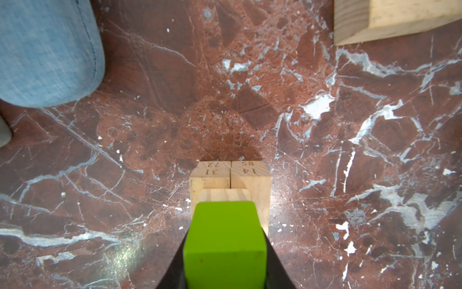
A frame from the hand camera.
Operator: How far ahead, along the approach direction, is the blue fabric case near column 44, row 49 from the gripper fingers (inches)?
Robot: ~1.1 in
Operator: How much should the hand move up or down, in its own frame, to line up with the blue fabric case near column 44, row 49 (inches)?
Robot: 3.6 in up
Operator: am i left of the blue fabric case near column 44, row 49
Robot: nope
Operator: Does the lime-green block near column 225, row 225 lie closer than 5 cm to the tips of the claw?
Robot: yep
